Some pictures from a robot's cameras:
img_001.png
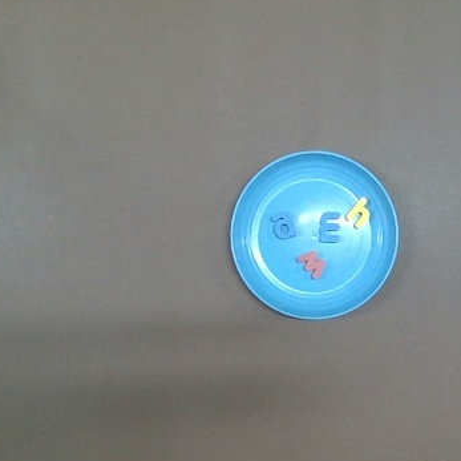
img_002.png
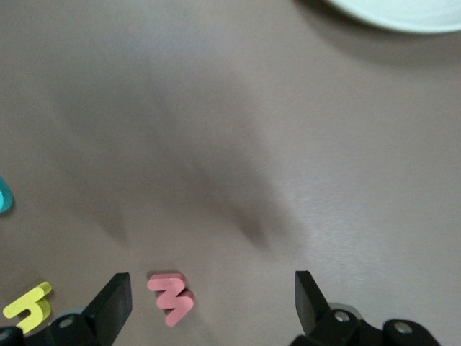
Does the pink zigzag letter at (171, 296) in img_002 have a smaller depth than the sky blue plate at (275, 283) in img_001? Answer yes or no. yes
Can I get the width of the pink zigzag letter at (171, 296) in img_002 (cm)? 2.2 centimetres
